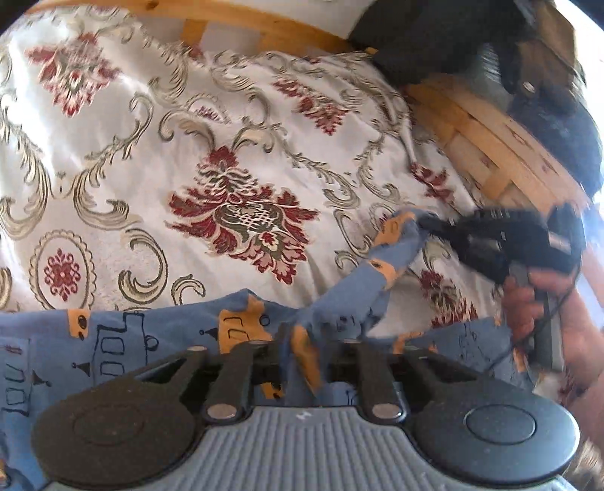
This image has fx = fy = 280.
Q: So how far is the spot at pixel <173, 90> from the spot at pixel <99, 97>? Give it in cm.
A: Approx. 11.7 centimetres
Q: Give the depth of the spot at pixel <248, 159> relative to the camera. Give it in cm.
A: Approx. 33.6 centimetres
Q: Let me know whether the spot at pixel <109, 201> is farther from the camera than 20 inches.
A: No
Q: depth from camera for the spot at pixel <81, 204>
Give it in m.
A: Approx. 0.193 metres
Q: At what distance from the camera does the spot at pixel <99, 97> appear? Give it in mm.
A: Approx. 204 millimetres
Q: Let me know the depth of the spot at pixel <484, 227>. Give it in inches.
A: Approx. 9.5 inches
